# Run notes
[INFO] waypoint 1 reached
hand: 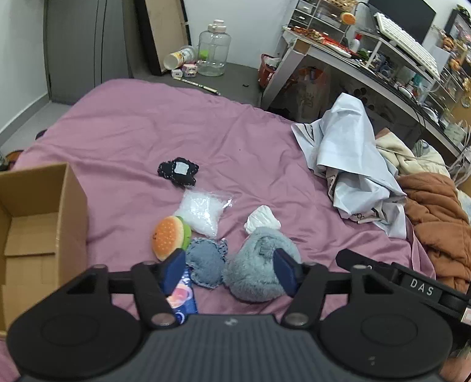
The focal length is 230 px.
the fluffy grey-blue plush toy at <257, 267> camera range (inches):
9.3
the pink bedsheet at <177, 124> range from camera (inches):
18.5
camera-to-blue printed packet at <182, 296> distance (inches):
9.0
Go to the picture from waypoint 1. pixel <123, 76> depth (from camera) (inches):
40.6
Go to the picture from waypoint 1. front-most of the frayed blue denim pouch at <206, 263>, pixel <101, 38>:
frayed blue denim pouch at <206, 263>
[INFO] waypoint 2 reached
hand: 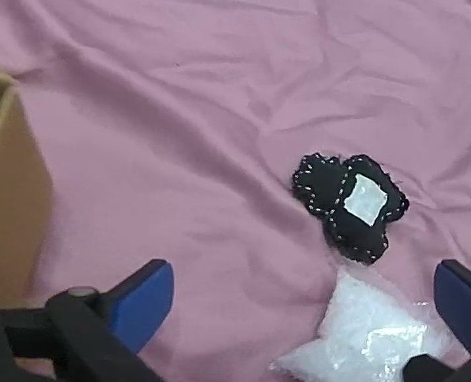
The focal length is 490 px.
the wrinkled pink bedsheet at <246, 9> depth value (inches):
12.5
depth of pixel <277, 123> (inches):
11.2
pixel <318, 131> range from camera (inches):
11.4
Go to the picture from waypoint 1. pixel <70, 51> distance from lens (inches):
34.9
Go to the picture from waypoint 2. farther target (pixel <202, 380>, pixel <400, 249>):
pixel <400, 249>
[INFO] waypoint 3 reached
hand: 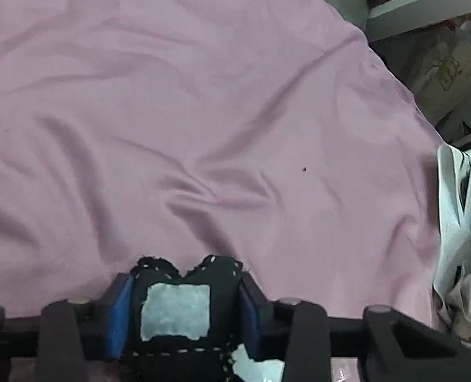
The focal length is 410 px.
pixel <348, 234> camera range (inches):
9.9
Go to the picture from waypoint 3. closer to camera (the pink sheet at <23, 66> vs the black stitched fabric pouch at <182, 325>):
black stitched fabric pouch
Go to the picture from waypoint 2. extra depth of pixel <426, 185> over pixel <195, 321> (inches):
2.8
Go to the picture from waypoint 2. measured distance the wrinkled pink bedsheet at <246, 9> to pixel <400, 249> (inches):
7.3
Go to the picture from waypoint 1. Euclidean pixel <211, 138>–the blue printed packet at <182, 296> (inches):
12.9
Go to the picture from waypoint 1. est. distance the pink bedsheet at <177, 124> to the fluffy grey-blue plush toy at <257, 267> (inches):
14.1
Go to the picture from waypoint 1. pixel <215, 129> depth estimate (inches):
19.2
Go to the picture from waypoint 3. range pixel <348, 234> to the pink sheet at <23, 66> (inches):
8.1
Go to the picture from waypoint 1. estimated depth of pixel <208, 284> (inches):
10.3
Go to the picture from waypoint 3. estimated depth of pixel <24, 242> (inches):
5.5
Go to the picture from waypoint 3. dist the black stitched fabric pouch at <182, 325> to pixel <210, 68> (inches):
6.3
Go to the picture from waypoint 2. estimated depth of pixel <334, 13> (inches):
13.4
